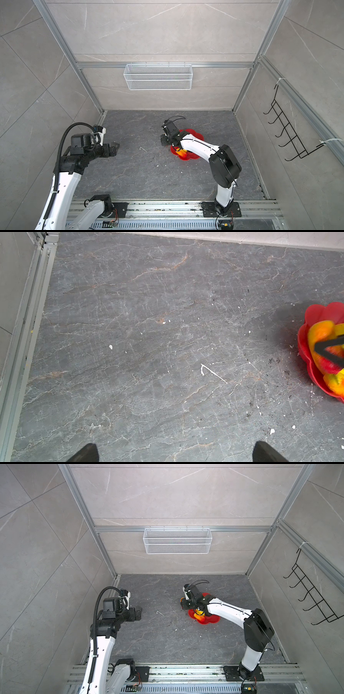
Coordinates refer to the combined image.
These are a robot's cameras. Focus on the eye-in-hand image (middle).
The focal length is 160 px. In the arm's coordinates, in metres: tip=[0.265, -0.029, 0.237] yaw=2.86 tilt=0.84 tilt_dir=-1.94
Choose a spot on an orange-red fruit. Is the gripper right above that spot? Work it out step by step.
Orange-red fruit: at (342, 386)
Spot straight below the gripper: (161, 439)
Offset right in the image ≈ 0.368 m
Offset up in the image ≈ 0.092 m
Image right, in the arm's axes = (cos(yaw), sin(yaw)) = (cos(2.86), sin(2.86)) = (-0.961, 0.278)
Image up, in the arm's axes = (-sin(yaw), cos(yaw)) = (-0.278, -0.961)
Move = offset right · image right + offset up · image up = 0.368 · (-0.961, 0.278) + 0.092 · (-0.278, -0.961) = (-0.379, 0.014) m
New position = tip + move = (0.265, -0.029) + (-0.379, 0.014) = (-0.114, -0.015) m
Length of the move = √((-0.379)² + 0.014²) = 0.379 m
Lined up (within 0.02 m)? 0.379 ≥ 0.02, so no
